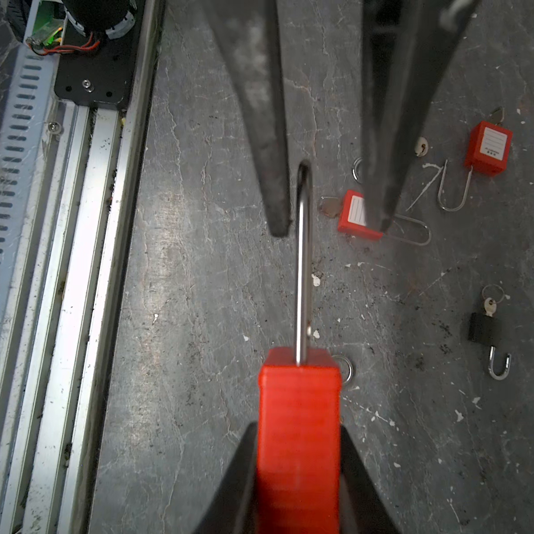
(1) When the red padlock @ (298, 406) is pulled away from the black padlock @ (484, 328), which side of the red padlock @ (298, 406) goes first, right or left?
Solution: left
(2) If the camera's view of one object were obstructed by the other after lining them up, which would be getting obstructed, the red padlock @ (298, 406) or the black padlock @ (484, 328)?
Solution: the black padlock
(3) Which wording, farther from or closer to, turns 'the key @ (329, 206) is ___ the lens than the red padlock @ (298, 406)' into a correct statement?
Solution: farther from
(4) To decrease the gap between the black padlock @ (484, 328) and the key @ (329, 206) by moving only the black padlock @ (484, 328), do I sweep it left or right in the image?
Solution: left
